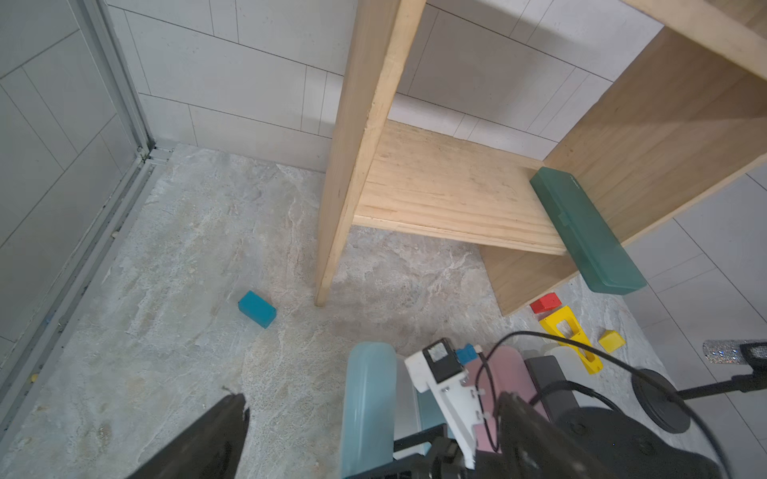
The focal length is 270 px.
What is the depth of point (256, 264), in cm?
44.4
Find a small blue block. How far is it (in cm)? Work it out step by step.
Location: (251, 305)
Opposite edges: (242, 298), (272, 320)
Size in the image = √((272 − 242)² + (320 − 298)²) = 37 px
Real size ≈ 5.4 cm
Distance from the camera = focal length × real size ÷ size in the image = 270 × 5.4 ÷ 37 = 39.4 cm
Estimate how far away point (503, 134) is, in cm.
60.1
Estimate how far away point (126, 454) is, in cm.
28.7
